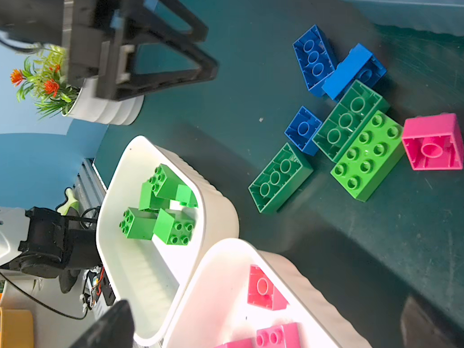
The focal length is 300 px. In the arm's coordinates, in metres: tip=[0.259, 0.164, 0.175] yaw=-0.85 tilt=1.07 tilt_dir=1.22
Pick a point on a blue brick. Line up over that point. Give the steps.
Blue brick: pixel (305, 124)
Where the gripper would land: (415, 294)
Error right in the image ≈ -0.066 m
Error up in the image ≈ 0.138 m
Image right, in the arm's axes = (cos(yaw), sin(yaw)) = (cos(-0.85), sin(-0.85)) = (0.660, -0.751)
Image up, in the arm's axes = (-sin(yaw), cos(yaw)) = (0.751, 0.660)
Move = error right × image right + error up × image up = -0.066 × (0.660, -0.751) + 0.138 × (0.751, 0.660) = (0.060, 0.141) m
Goal = tip + move = (0.259, 0.164) + (0.060, 0.141) = (0.319, 0.305) m
Distance to move = √(0.060² + 0.141²) = 0.153 m
Lined up already (within 0.02 m)? 0.153 ≥ 0.02, so no
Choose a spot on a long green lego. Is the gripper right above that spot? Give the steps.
Long green lego: pixel (287, 171)
Where the gripper would land: (415, 294)
Error right in the image ≈ -0.089 m
Error up in the image ≈ 0.099 m
Image right, in the arm's axes = (cos(yaw), sin(yaw)) = (cos(-0.85), sin(-0.85)) = (0.660, -0.751)
Image up, in the arm's axes = (-sin(yaw), cos(yaw)) = (0.751, 0.660)
Move = error right × image right + error up × image up = -0.089 × (0.660, -0.751) + 0.099 × (0.751, 0.660) = (0.016, 0.132) m
Goal = tip + move = (0.259, 0.164) + (0.016, 0.132) = (0.275, 0.296) m
Distance to move = √(0.016² + 0.132²) = 0.133 m
Lined up (within 0.02 m)? 0.133 ≥ 0.02, so no
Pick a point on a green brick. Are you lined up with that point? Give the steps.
Green brick: pixel (377, 149)
Where the gripper would land: (415, 294)
Error right in the image ≈ -0.003 m
Error up in the image ≈ 0.097 m
Image right, in the arm's axes = (cos(yaw), sin(yaw)) = (cos(-0.85), sin(-0.85)) = (0.660, -0.751)
Image up, in the arm's axes = (-sin(yaw), cos(yaw)) = (0.751, 0.660)
Move = error right × image right + error up × image up = -0.003 × (0.660, -0.751) + 0.097 × (0.751, 0.660) = (0.071, 0.066) m
Goal = tip + move = (0.259, 0.164) + (0.071, 0.066) = (0.330, 0.230) m
Distance to move = √(0.071² + 0.066²) = 0.097 m
Lined up (within 0.02 m)? 0.097 ≥ 0.02, so no
